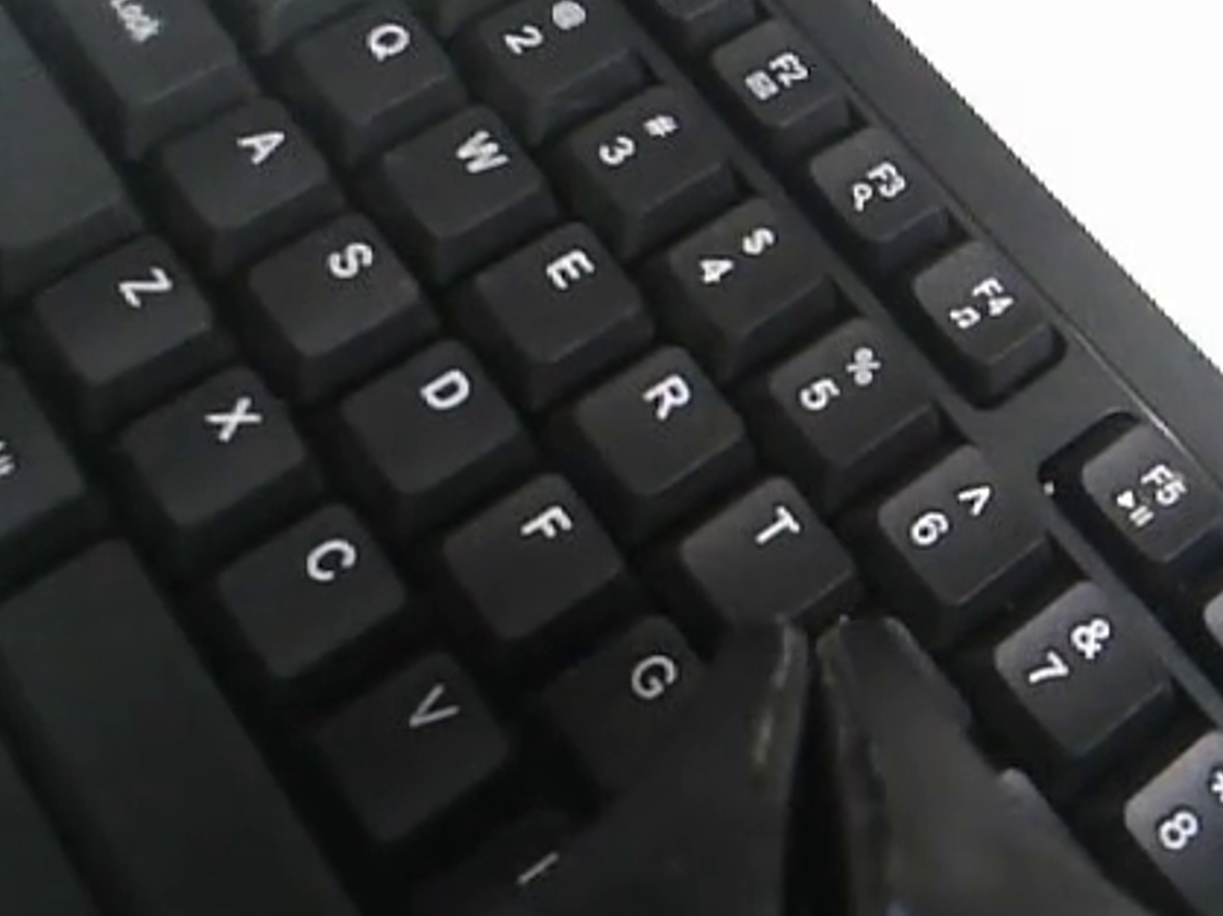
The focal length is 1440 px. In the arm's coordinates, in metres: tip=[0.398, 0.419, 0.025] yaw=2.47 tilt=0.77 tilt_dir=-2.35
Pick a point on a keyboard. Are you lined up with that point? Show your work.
Keyboard: at (437, 282)
Spot straight below the gripper: (783, 829)
Error right in the picture ≈ -0.038 m
Error up in the picture ≈ 0.058 m
Picture right, in the arm's axes = (cos(yaw), sin(yaw)) = (cos(2.47), sin(2.47)) = (-0.783, 0.622)
Picture up, in the arm's axes = (-sin(yaw), cos(yaw)) = (-0.622, -0.783)
Move = error right · picture right + error up · picture up = -0.038 · (-0.783, 0.622) + 0.058 · (-0.622, -0.783) = (-0.006, -0.069) m
New position = tip + move = (0.398, 0.419) + (-0.006, -0.069) = (0.392, 0.350) m
Length of the move = √((-0.006)² + (-0.069)²) = 0.069 m
Lined up (within 0.02 m)? 0.069 ≥ 0.02, so no
